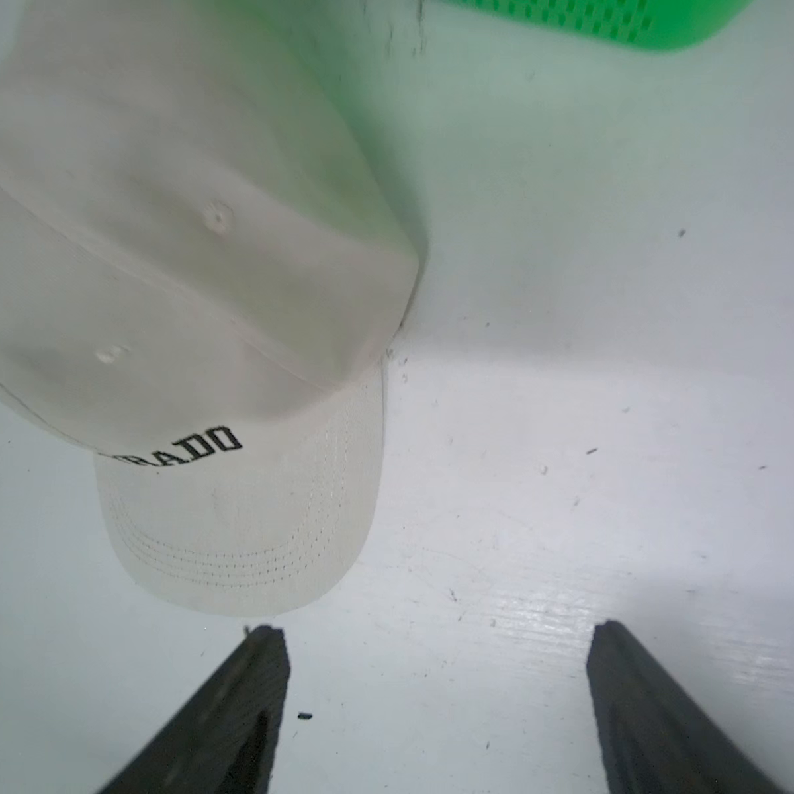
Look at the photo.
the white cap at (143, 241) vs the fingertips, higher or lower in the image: higher
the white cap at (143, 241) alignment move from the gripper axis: 8 centimetres left / 7 centimetres up
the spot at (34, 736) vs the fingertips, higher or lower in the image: lower
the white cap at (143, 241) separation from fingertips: 12 centimetres
